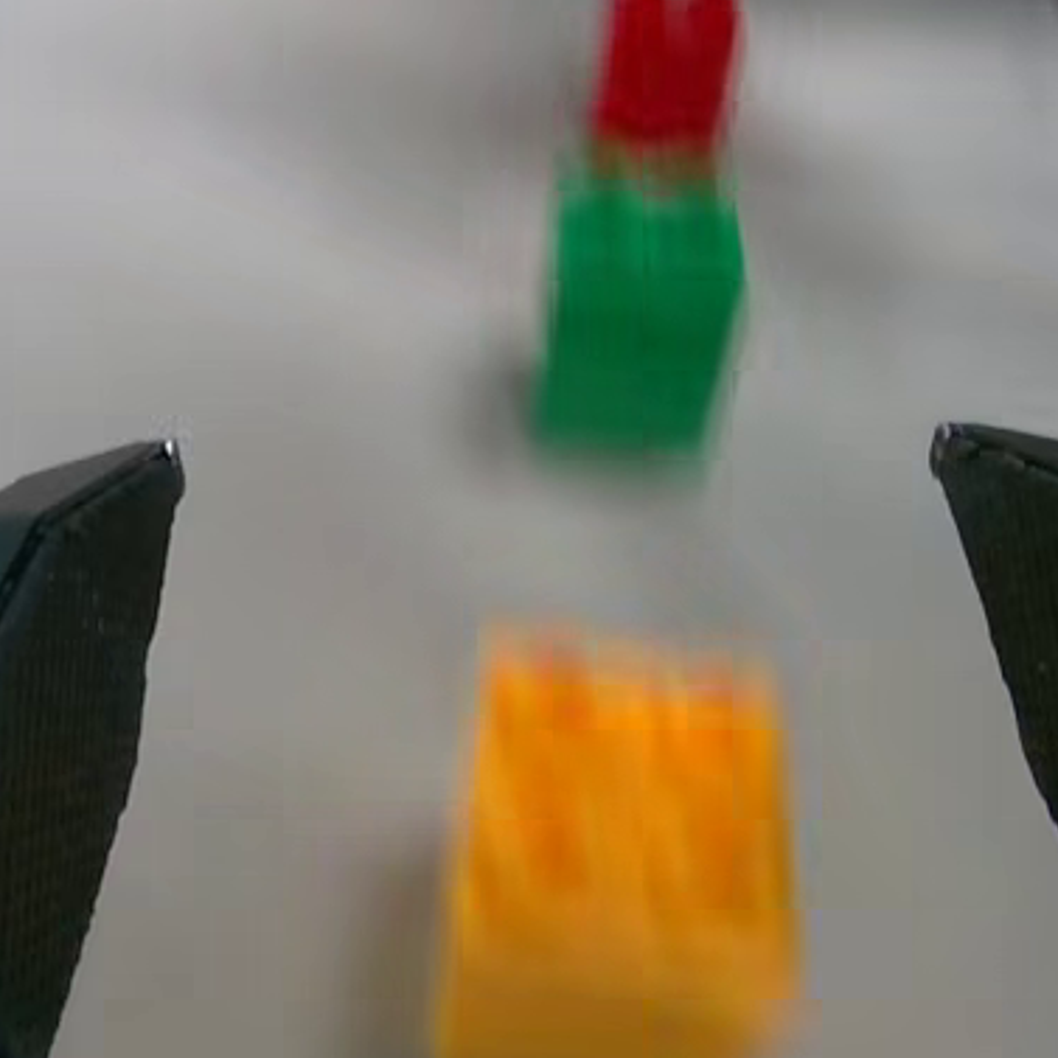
Rejecting the object shown lower in the frame, which of the green cube at [644, 301] or the yellow-orange cube at [618, 865] would be chosen? the green cube
If you ran a tape measure from the lens to each object, which of the green cube at [644, 301] or the yellow-orange cube at [618, 865] would give the larger reading? the green cube
In top-left-origin pixel coordinates, would checking whether the y of the green cube at [644, 301] exceeds the y of the yellow-orange cube at [618, 865] return true? no
